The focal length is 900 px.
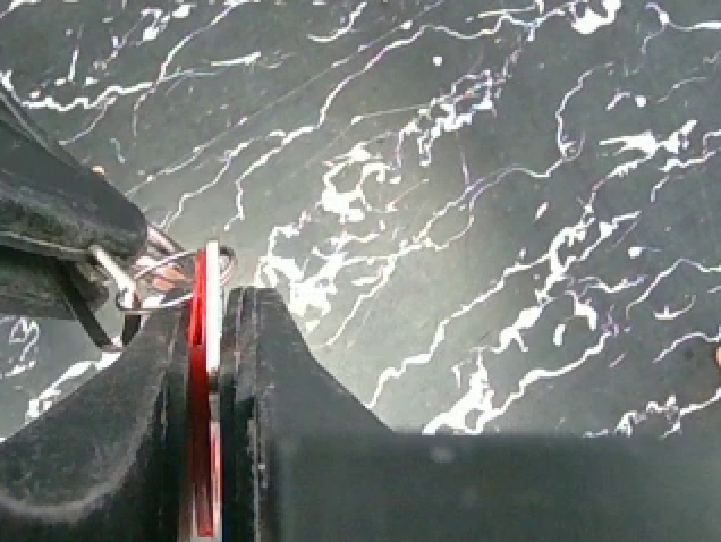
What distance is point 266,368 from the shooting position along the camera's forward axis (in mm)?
102

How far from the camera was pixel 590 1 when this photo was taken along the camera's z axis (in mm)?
538

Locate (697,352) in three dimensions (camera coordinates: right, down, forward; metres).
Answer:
(0.187, 0.044, 0.524)

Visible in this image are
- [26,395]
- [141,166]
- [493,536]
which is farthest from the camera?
[141,166]

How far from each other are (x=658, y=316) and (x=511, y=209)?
4.03 inches

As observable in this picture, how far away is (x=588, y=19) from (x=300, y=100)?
185 mm

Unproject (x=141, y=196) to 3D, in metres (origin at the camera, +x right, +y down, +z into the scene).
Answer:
(-0.114, -0.039, 0.454)

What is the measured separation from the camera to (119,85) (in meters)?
0.46

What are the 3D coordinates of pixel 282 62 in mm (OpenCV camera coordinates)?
(-43, -115, 483)

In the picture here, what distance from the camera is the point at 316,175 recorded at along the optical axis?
0.48m

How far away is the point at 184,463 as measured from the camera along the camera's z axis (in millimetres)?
112

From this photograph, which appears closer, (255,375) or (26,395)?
(255,375)

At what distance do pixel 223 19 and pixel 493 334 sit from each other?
226mm

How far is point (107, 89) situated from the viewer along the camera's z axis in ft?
1.50

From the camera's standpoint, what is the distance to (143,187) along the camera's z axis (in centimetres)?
45.5

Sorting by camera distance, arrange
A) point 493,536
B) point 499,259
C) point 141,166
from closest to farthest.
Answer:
1. point 493,536
2. point 141,166
3. point 499,259

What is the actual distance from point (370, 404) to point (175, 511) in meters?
0.37

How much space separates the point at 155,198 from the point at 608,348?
0.26 m

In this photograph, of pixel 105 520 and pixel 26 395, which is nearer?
pixel 105 520

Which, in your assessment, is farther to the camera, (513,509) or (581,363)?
(581,363)

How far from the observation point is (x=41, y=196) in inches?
5.09

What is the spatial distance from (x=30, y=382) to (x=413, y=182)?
0.742 ft

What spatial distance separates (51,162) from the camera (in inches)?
5.56
